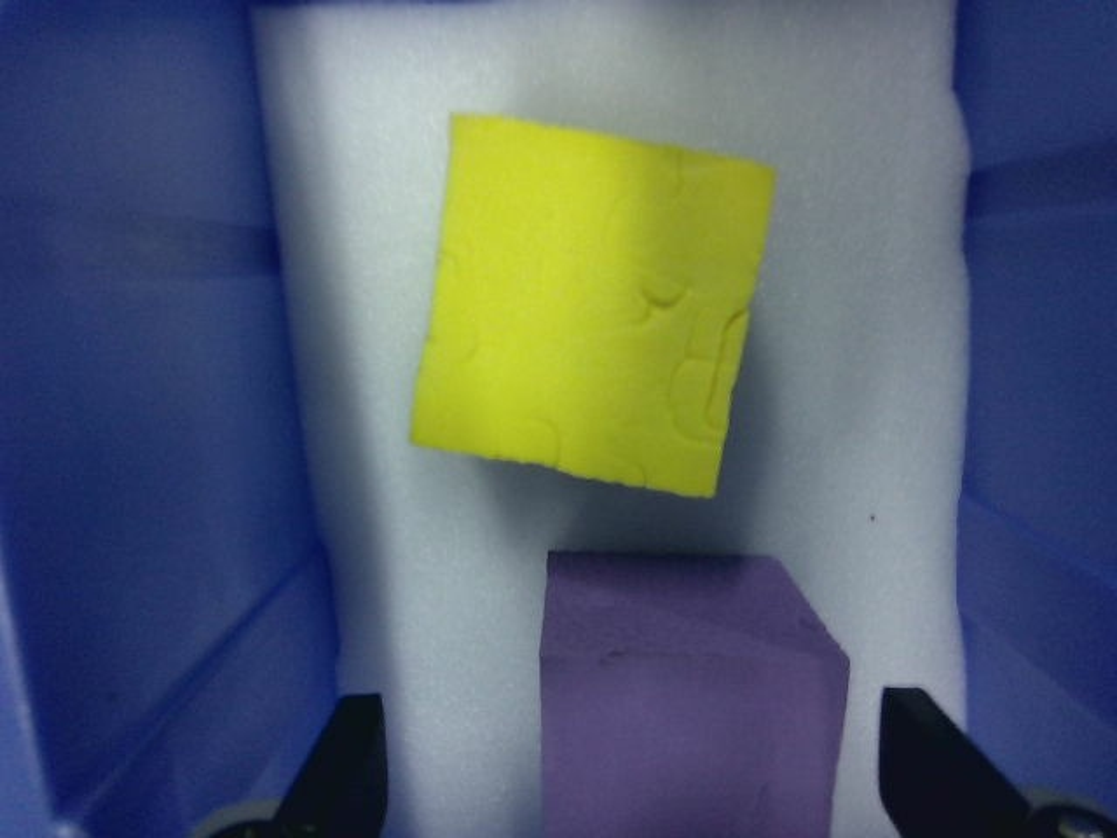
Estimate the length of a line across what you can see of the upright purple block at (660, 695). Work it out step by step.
Physical size: about 5.9 cm
Opposite edges: (541, 695), (845, 695)
Size in pixels = 845 - 541 = 304 px
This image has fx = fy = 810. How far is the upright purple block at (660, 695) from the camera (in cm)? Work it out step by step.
Depth = focal length * physical size / size in pixels = 810 * 5.9 / 304 = 15.7 cm
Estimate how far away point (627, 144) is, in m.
0.144
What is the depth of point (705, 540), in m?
0.218
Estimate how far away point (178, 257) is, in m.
0.159
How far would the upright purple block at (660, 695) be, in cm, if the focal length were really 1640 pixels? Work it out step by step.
Depth = focal length * physical size / size in pixels = 1640 * 5.9 / 304 = 31.8 cm
